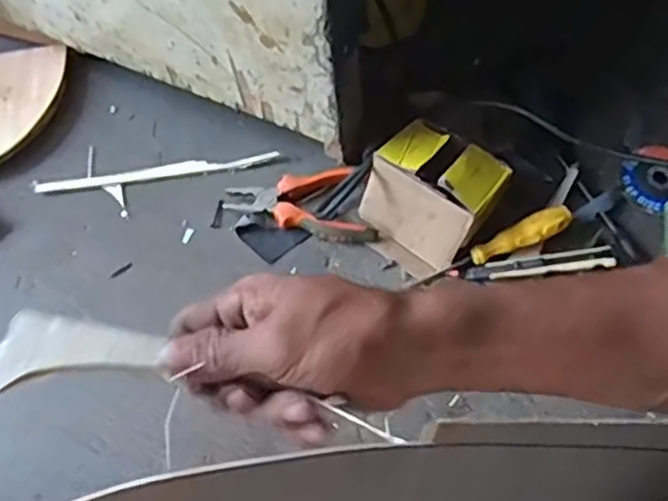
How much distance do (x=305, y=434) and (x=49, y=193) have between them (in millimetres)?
513

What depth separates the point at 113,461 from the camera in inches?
24.37

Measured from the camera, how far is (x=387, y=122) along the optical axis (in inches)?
30.70

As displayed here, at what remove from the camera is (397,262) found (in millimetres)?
705

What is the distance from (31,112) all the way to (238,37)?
0.297 m

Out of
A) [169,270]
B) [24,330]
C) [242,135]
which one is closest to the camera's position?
[24,330]

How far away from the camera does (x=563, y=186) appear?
0.732 m

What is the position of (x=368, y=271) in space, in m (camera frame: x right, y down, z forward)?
(0.035, 0.022, 0.703)

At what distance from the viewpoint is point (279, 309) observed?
0.326 m

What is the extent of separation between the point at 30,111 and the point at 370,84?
1.243 feet

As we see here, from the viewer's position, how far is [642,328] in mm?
341

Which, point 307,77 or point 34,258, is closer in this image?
point 307,77

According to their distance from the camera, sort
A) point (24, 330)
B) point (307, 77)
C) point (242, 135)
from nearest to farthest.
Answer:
point (24, 330) < point (307, 77) < point (242, 135)

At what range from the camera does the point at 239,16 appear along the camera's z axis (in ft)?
1.935

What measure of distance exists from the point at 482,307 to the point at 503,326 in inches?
0.54

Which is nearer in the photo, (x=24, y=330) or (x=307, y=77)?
(x=24, y=330)

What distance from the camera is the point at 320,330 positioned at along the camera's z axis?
0.316 meters

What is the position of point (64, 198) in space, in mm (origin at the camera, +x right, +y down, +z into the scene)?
(-287, -55, 737)

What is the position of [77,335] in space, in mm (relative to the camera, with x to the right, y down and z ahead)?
(-125, 42, 338)

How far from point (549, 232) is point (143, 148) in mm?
445

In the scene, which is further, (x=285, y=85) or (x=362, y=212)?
(x=362, y=212)

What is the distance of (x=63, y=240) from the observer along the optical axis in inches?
28.23

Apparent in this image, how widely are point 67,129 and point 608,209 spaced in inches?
23.49
